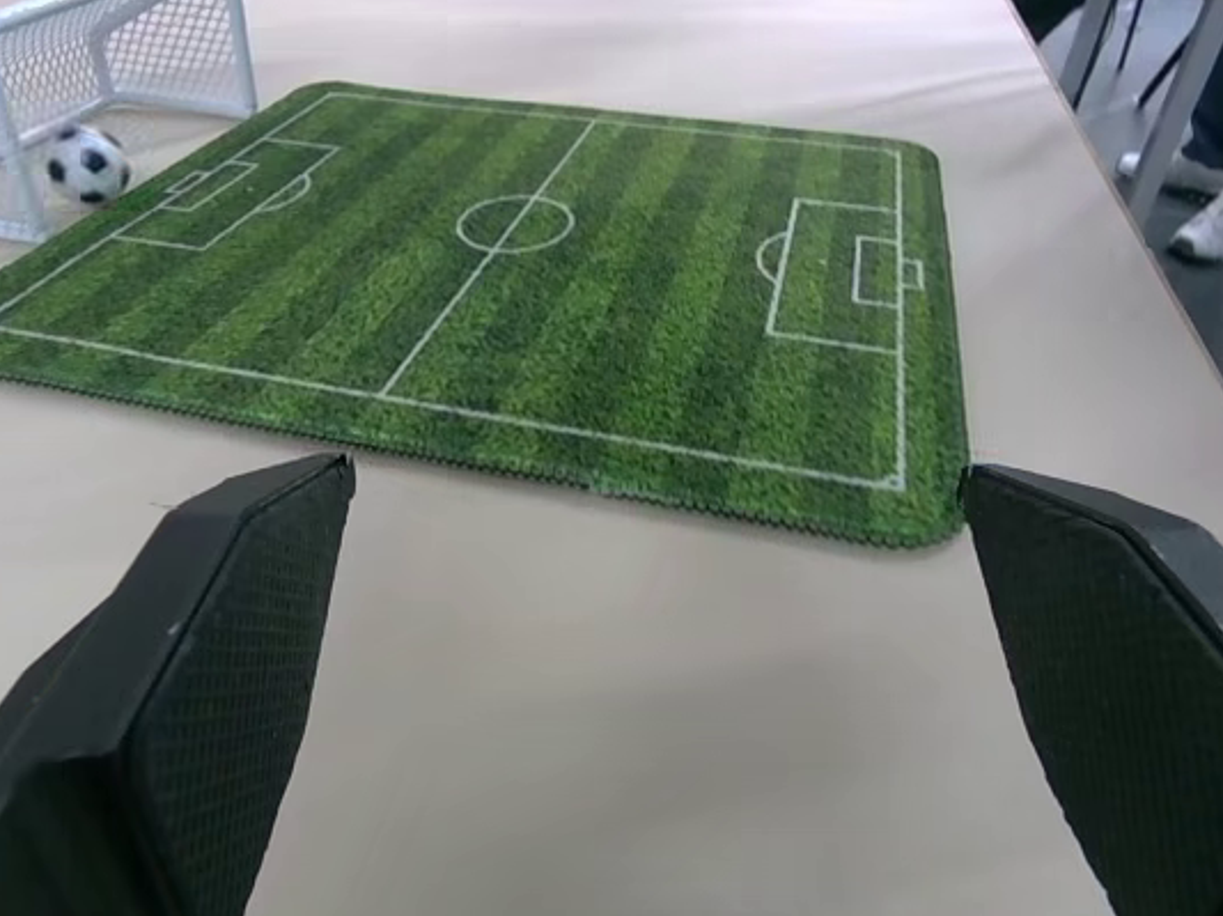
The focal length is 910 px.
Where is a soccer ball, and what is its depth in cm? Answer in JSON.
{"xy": [86, 166], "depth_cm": 26.8}
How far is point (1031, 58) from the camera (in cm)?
40.7
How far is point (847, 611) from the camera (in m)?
0.149
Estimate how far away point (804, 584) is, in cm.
15.4
